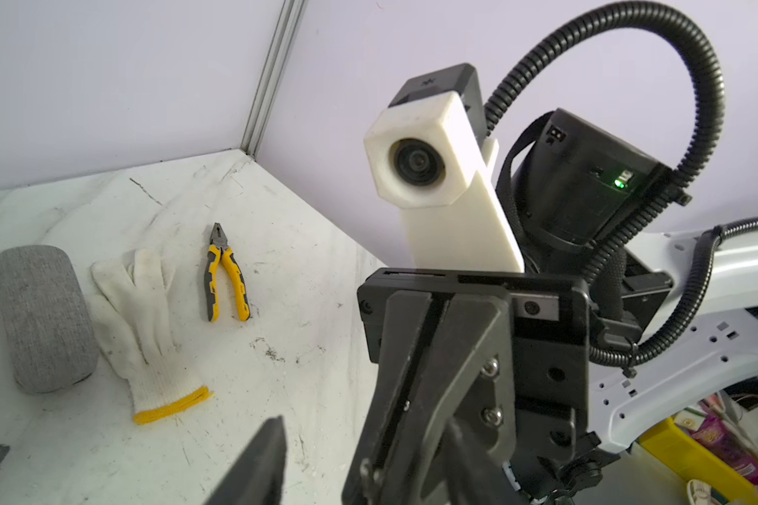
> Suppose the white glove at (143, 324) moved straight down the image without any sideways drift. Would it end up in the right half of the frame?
No.
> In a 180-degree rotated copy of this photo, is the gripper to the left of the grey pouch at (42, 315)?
Yes.
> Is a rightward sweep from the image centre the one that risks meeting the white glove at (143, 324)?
No.
